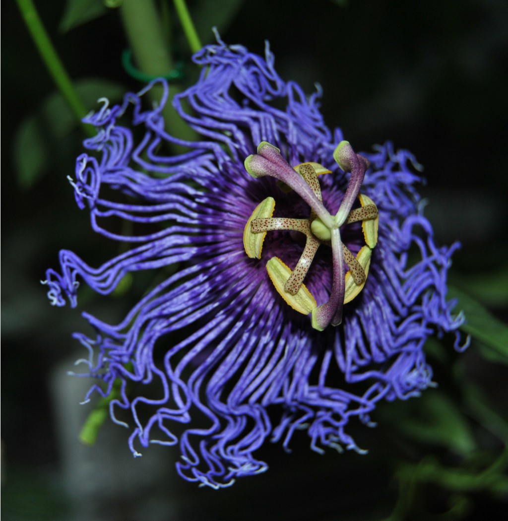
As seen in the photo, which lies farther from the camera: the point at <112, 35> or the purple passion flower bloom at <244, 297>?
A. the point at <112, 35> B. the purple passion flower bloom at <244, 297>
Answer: A
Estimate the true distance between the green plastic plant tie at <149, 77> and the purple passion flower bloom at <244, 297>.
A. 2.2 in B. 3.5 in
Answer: A
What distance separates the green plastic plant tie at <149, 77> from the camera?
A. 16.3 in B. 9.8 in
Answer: B
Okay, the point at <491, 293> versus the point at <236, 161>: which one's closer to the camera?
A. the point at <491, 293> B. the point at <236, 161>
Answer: B
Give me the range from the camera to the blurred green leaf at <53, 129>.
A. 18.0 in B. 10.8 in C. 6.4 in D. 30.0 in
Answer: B
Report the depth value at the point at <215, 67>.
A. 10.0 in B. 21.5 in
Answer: A
